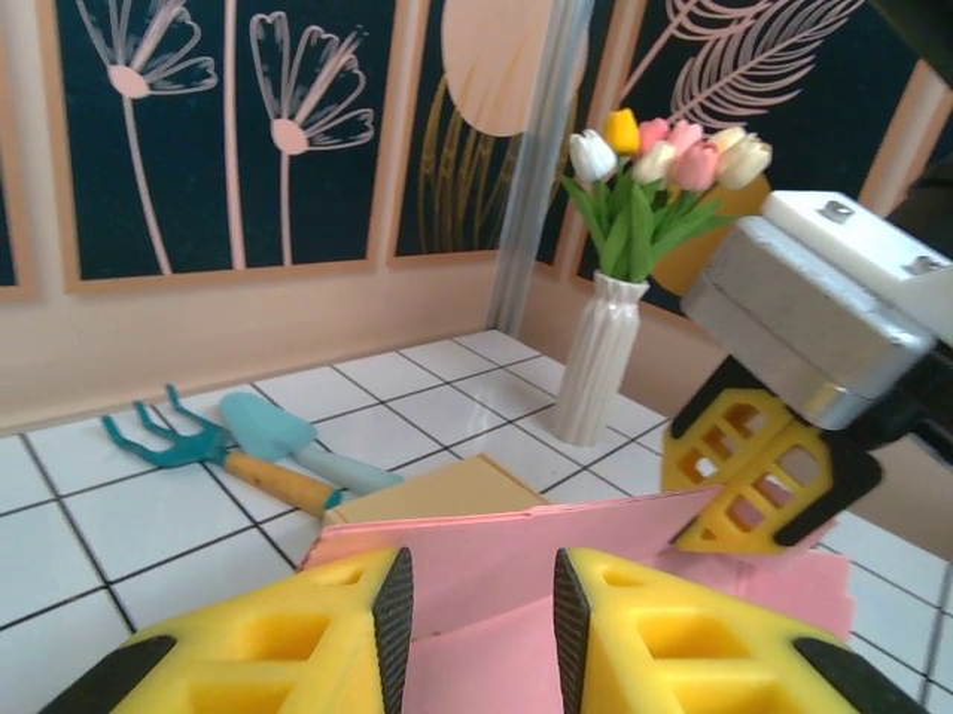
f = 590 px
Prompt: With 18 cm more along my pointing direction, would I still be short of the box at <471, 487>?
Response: yes

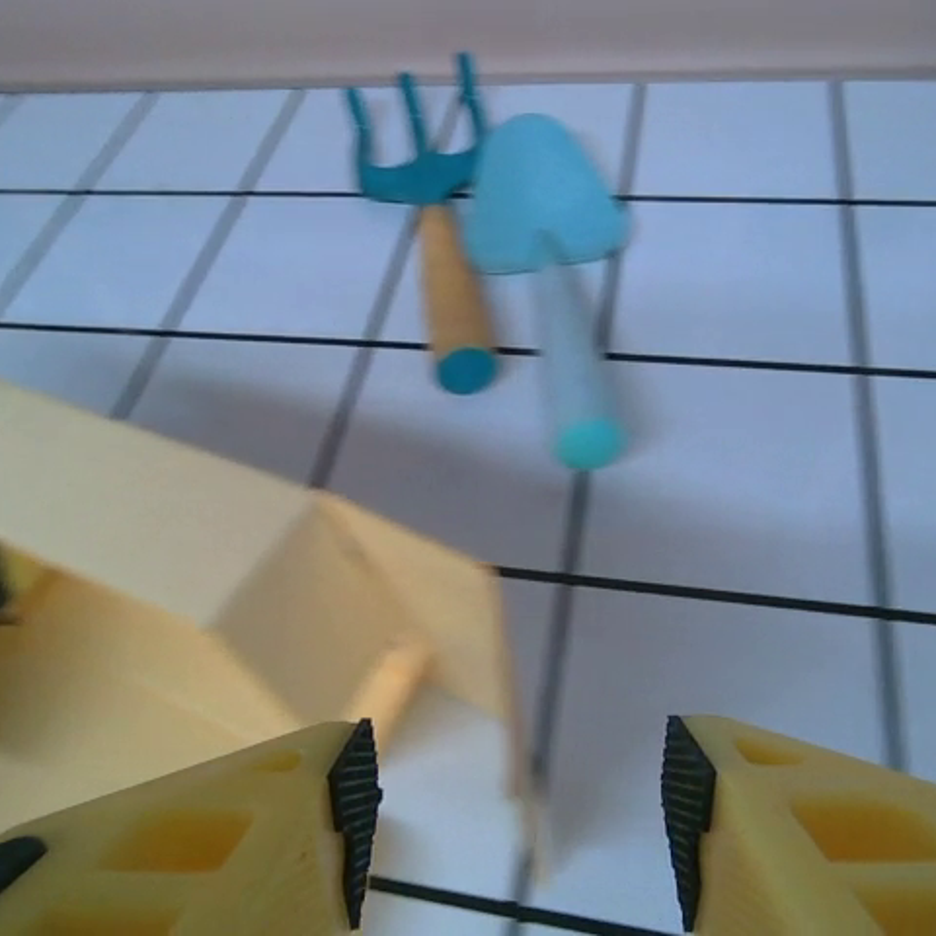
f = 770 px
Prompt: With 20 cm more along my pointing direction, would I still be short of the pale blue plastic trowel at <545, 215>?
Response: yes

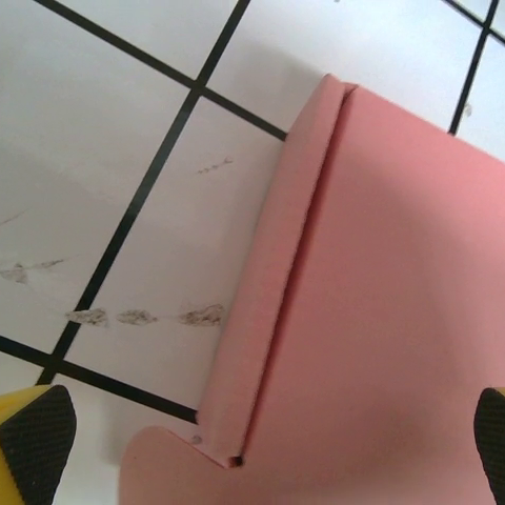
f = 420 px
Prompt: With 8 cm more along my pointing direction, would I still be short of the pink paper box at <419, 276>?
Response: no

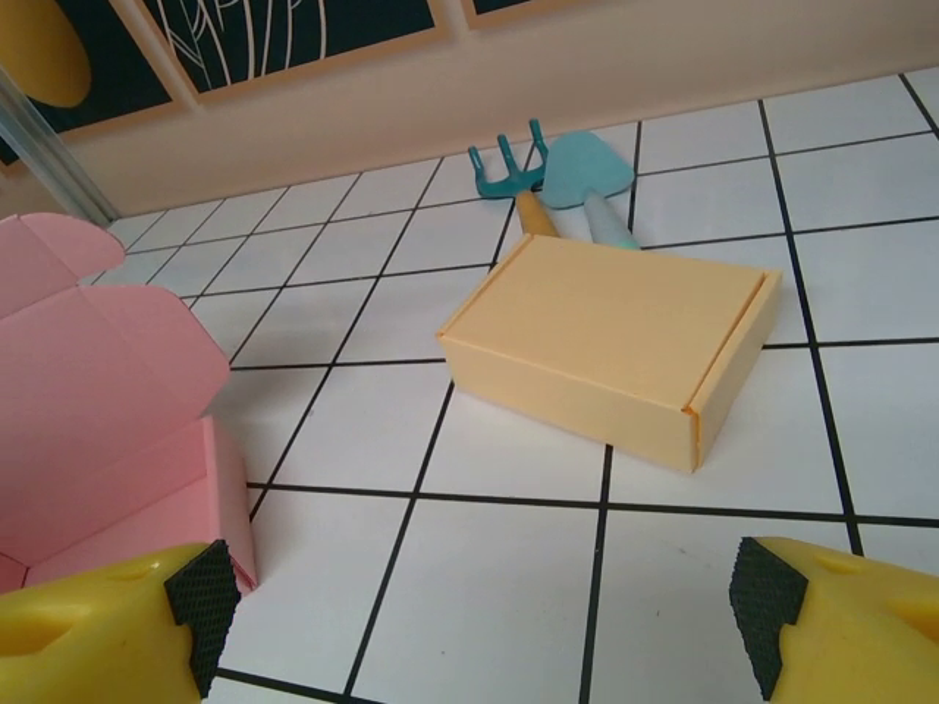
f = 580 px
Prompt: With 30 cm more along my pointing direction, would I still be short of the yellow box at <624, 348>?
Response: no

